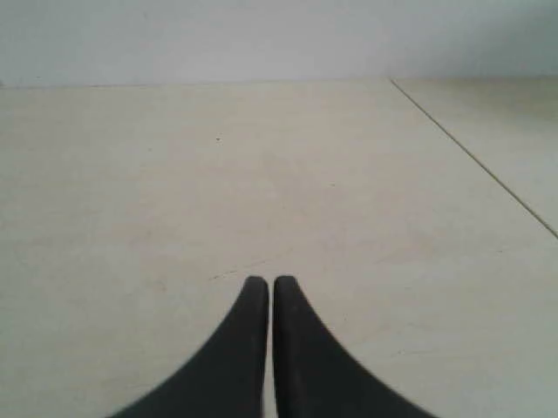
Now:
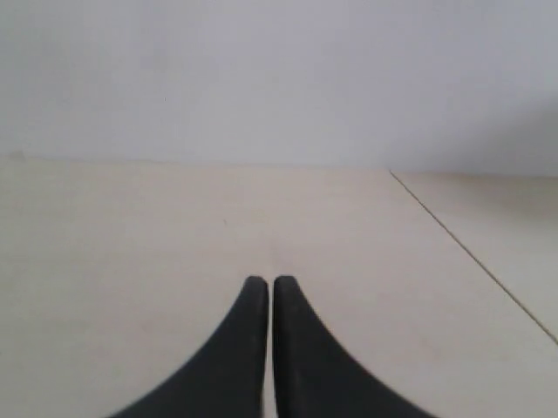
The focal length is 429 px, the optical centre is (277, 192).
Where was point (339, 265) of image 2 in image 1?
[341, 179]
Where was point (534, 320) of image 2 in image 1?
[542, 221]
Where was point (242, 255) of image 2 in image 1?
[240, 176]
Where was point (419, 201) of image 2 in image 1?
[422, 110]
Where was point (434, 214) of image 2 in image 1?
[438, 122]
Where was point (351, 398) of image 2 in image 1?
on the gripper
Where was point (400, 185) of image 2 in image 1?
[402, 95]
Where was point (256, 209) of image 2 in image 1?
[252, 129]
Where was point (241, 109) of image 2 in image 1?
[227, 20]
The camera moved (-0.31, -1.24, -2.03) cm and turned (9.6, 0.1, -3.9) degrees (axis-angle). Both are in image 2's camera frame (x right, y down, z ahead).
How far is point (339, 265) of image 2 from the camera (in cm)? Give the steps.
In image 1: (341, 179)
Lens distortion: small
Without the rotation = (341, 179) rotated by (-9.6, -0.1, 3.9) degrees = (339, 256)
Disparity in y = 256 − 265 = -9 px, too small to triangulate
Depth by eye ≈ 48.0 cm
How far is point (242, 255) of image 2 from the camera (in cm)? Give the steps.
In image 1: (240, 176)
Lens distortion: small
Without the rotation = (240, 176) rotated by (-9.6, -0.1, 3.9) degrees = (238, 246)
Disparity in y = 246 − 255 = -9 px, too small to triangulate
Depth by eye ≈ 47.5 cm
